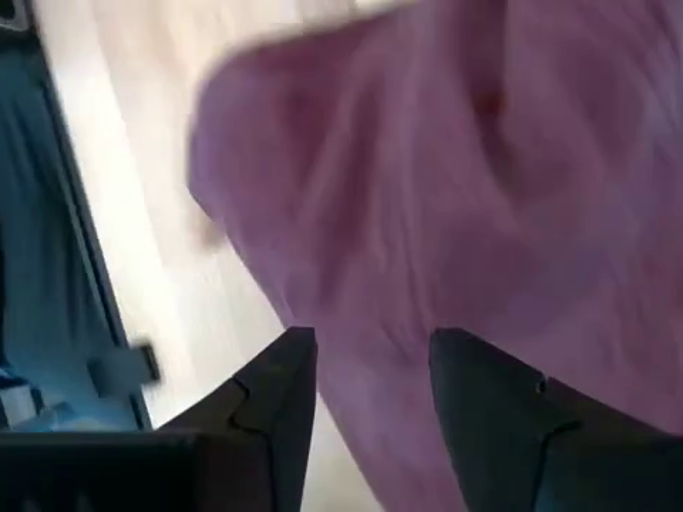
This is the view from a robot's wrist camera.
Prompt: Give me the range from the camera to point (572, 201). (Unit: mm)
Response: Its depth is about 141 millimetres.

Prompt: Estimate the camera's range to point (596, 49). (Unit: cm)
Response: About 13.4 centimetres.

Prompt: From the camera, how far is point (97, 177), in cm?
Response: Point (97, 177) sits about 26.0 centimetres away.

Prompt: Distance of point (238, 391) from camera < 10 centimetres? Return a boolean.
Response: True

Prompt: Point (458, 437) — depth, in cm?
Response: Depth: 8.8 centimetres.

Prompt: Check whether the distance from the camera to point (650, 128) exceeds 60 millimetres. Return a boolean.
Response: True

